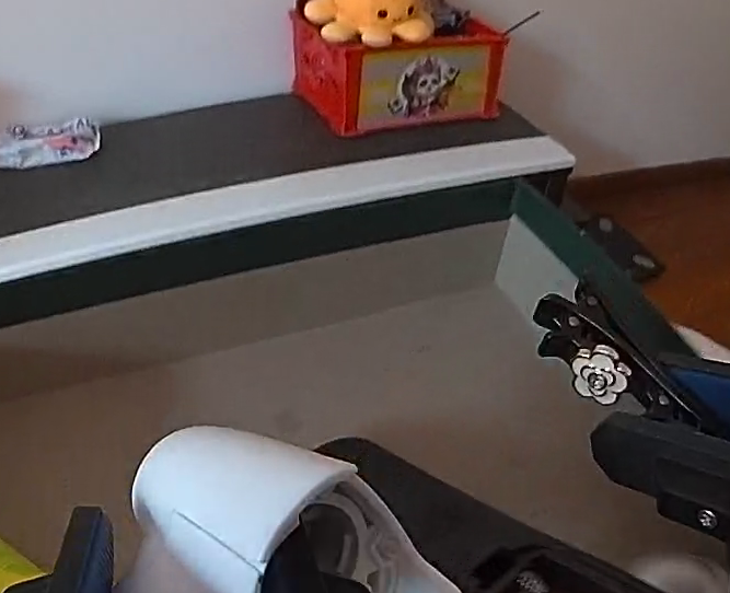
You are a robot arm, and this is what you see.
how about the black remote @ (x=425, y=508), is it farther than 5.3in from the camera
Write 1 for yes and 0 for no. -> 1
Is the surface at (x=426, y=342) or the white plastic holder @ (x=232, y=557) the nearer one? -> The white plastic holder @ (x=232, y=557)
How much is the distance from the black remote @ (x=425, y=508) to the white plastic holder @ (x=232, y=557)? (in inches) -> 3.6in
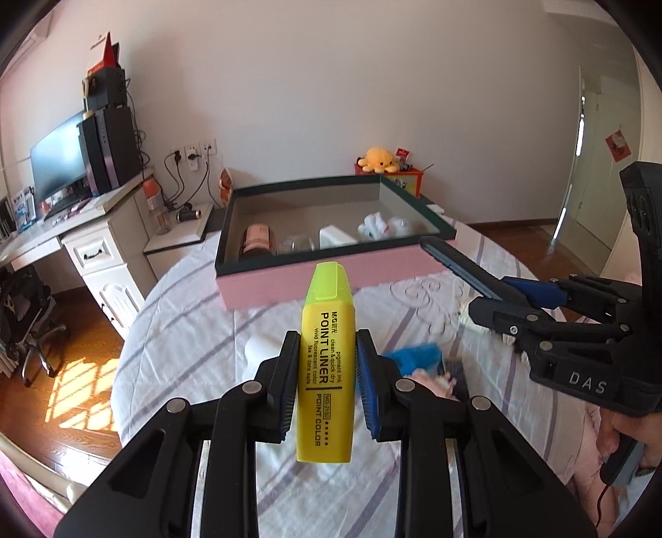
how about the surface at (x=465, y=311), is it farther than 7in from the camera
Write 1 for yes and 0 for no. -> 1
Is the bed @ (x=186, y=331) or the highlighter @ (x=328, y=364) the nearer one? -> The highlighter
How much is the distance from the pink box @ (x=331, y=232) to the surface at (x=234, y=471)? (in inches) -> 11.1in
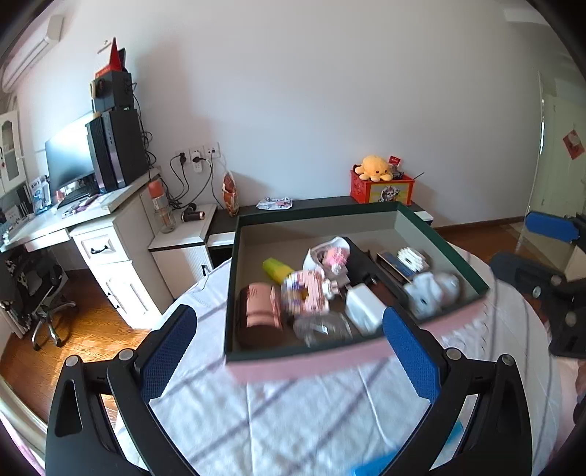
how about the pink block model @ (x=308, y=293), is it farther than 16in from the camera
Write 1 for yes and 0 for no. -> 0
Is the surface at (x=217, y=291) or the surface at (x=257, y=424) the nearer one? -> The surface at (x=257, y=424)
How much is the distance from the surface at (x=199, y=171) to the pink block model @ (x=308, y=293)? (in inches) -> 44.3in
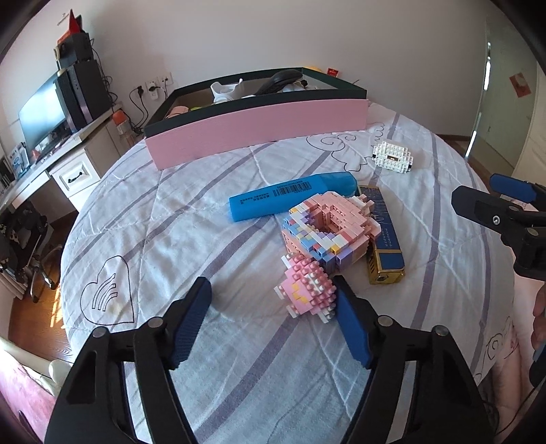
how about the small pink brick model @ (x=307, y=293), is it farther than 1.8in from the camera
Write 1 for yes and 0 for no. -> 1
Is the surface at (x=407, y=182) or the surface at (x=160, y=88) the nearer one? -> The surface at (x=407, y=182)
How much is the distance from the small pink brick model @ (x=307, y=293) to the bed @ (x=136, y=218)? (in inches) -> 6.5in
